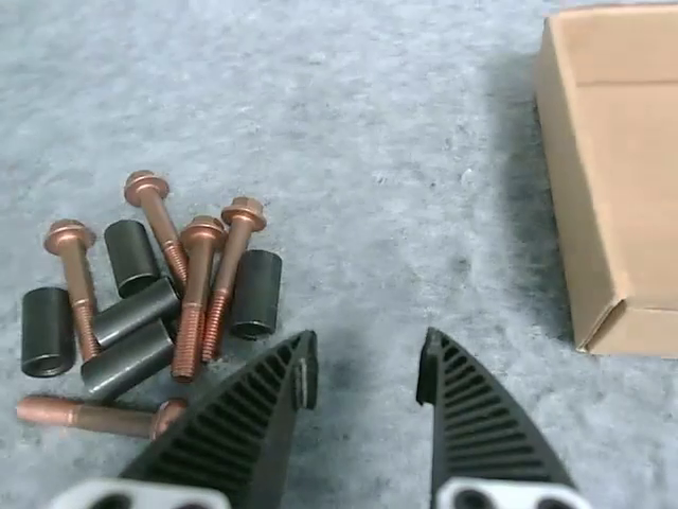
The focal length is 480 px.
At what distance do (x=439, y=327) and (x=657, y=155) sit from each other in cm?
13.3

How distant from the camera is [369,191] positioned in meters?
0.227

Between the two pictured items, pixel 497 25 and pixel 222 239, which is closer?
pixel 222 239

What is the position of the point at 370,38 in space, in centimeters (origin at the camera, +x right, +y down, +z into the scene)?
(1.2, -13.2, 29.4)

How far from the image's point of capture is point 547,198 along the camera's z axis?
0.703ft

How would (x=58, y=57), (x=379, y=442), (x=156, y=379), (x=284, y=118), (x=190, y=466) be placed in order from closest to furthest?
1. (x=190, y=466)
2. (x=379, y=442)
3. (x=156, y=379)
4. (x=284, y=118)
5. (x=58, y=57)

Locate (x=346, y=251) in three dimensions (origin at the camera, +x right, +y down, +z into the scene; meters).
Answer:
(-0.002, -0.001, 0.210)

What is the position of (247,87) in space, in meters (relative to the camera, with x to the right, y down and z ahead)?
(-0.061, -0.098, 0.280)

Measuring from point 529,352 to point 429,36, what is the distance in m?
0.202

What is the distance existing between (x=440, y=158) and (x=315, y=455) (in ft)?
0.479

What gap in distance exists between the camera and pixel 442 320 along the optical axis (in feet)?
0.615

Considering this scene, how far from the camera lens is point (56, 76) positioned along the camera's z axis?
30.7 centimetres

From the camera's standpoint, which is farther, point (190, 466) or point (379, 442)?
point (379, 442)

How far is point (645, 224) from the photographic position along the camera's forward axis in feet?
0.657

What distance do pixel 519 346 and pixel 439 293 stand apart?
1.42 inches

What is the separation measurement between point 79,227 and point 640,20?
27.2cm

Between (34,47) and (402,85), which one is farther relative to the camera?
(34,47)

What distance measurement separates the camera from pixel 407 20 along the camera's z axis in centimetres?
30.0

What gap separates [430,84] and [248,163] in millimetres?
109

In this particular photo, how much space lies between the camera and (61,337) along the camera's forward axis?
0.190m

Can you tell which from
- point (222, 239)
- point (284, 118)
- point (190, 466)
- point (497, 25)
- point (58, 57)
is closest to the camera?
point (190, 466)

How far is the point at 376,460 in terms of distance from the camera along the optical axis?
16.3 centimetres

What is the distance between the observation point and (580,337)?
0.169 metres
